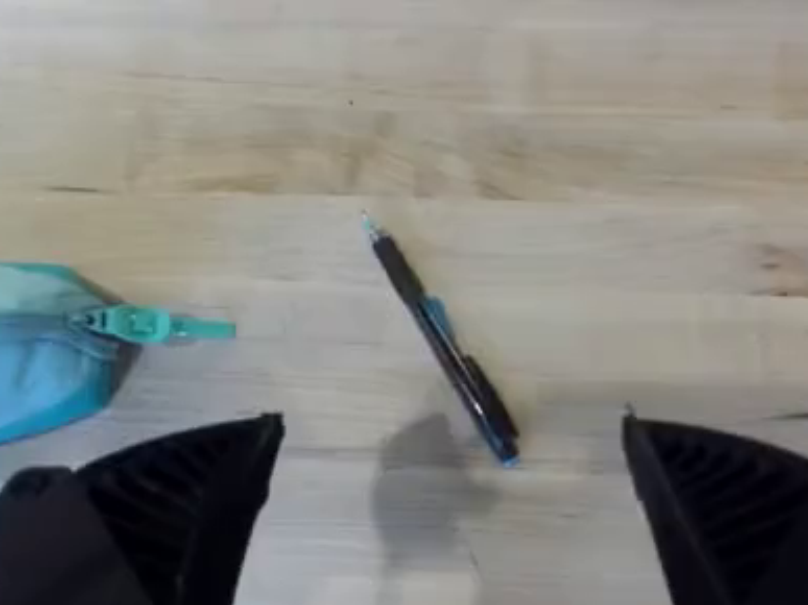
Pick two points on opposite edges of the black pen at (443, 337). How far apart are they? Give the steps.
True span ≈ 14.1 cm
Edge pixels: (375, 224), (517, 460)
Apparent span = √((517 − 375)² + (460 − 224)²) = 275 px
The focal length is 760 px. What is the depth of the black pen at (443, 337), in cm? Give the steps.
Distance = focal length × true span ÷ apparent span = 760 × 14.1 ÷ 275 = 39.0 cm
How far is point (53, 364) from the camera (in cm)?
34.5
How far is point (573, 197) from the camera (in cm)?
38.9
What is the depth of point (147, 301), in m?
0.399
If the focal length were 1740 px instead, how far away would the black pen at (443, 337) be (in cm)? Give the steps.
Distance = focal length × true span ÷ apparent span = 1740 × 14.1 ÷ 275 = 89.2 cm
